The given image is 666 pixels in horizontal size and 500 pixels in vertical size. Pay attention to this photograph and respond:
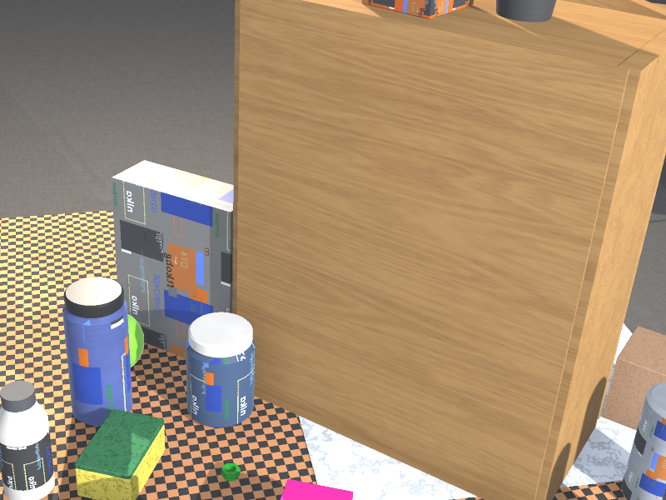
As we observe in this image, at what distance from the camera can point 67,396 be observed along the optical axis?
39.81 inches

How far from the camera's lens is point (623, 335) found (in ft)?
3.884

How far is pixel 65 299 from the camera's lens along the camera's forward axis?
908 mm

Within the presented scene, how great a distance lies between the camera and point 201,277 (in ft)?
3.348

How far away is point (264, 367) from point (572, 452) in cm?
33.3

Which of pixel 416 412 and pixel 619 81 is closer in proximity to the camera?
pixel 619 81

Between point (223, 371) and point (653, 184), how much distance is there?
45.8 centimetres

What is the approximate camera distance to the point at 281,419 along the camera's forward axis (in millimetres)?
998

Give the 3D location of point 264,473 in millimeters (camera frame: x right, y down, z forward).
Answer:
(-69, 224, 923)

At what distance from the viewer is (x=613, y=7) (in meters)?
0.907

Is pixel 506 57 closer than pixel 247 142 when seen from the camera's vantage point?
Yes

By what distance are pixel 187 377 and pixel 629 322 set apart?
1.717 metres

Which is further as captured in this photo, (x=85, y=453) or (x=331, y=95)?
(x=85, y=453)

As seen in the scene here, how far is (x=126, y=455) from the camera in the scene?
874 mm

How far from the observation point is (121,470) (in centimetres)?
85.6

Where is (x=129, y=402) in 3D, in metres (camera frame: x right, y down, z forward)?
(-0.216, 0.161, 0.979)

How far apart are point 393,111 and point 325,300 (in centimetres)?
21.9
